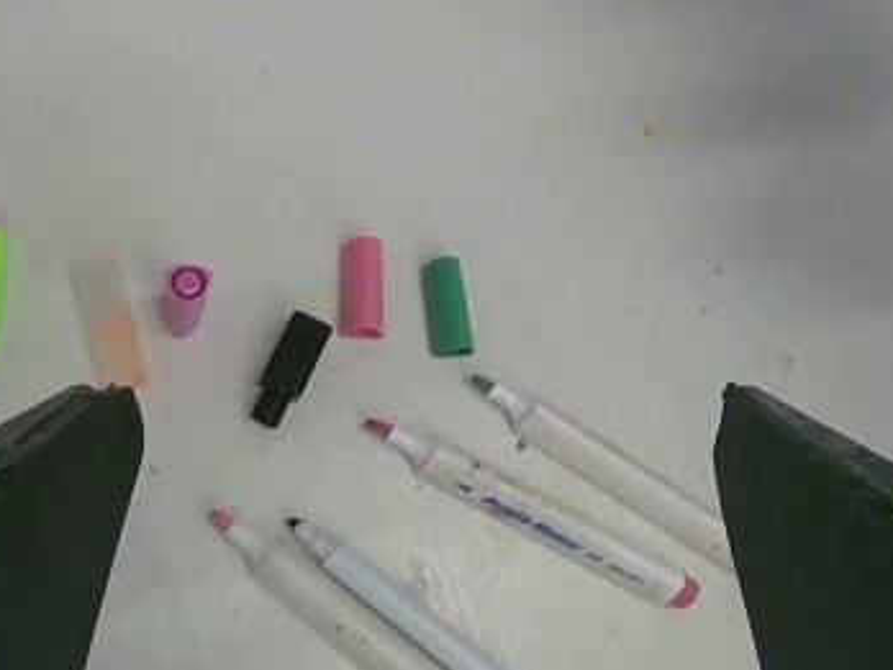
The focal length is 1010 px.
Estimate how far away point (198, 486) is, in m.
0.281
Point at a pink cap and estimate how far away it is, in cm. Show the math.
Position in the image: (363, 252)
Edge pixels: (361, 237), (361, 337)
Size in the image = 337 − 237 = 100 px
Real size ≈ 3.1 cm
Distance = focal length × real size ÷ size in the image = 1010 × 3.1 ÷ 100 = 31.3 cm
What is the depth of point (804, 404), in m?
0.346
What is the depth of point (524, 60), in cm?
36.0
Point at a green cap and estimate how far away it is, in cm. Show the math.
Position in the image: (445, 273)
Edge pixels: (439, 257), (453, 354)
Size in the image = √((453 − 439)² + (354 − 257)²) = 98 px
Real size ≈ 3.1 cm
Distance = focal length × real size ÷ size in the image = 1010 × 3.1 ÷ 98 = 31.9 cm
